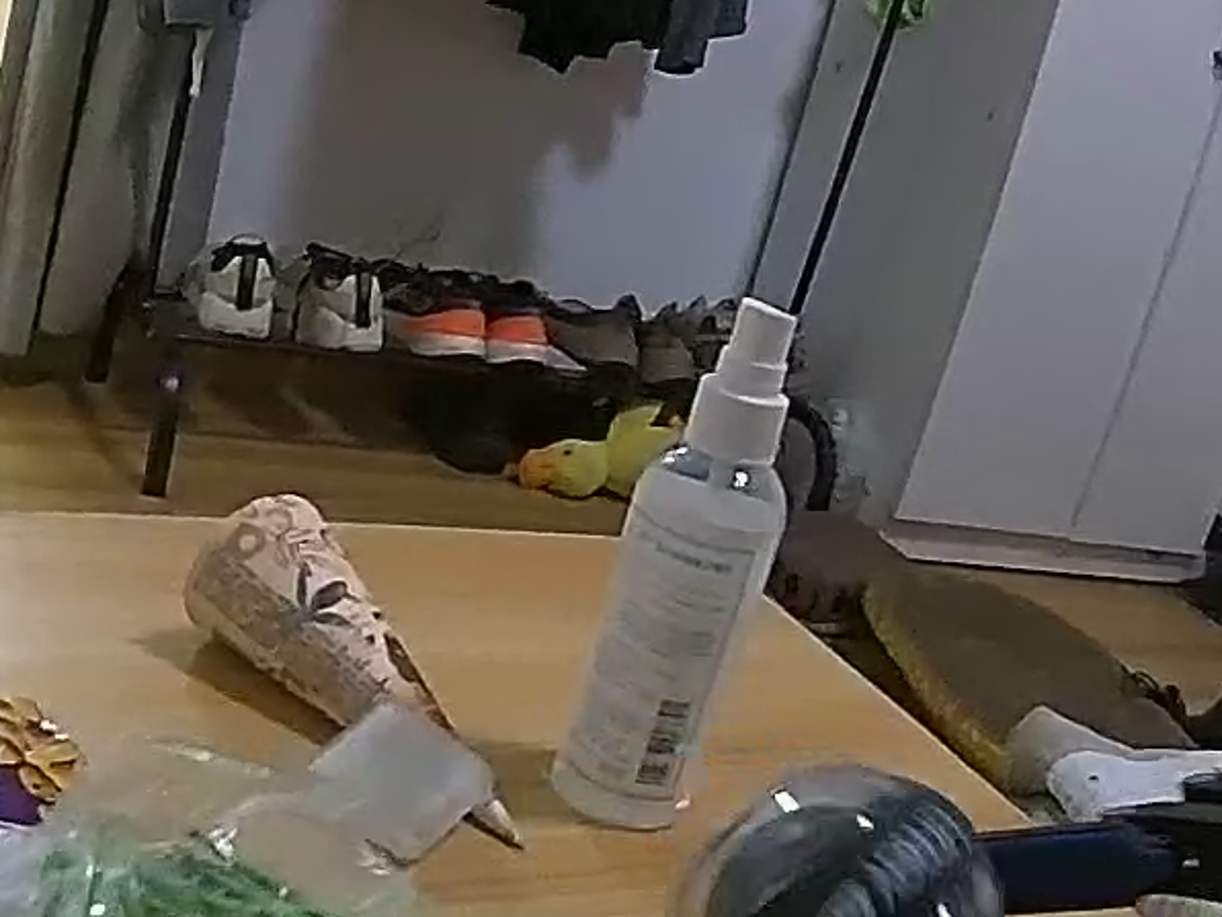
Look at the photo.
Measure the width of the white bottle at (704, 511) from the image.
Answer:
Around 3.7 centimetres
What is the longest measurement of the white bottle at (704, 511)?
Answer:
Around 13.7 centimetres
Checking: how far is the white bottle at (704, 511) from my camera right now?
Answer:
Around 36.5 centimetres
